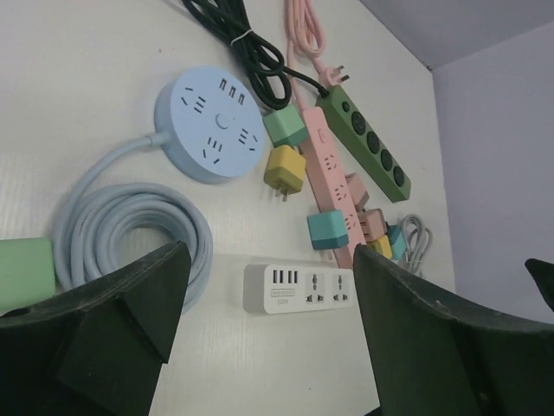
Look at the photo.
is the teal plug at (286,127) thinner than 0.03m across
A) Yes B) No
B) No
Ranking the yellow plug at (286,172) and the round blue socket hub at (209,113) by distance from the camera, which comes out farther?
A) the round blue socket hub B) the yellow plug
B) the yellow plug
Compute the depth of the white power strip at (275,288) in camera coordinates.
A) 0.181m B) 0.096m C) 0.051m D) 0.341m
D) 0.341m
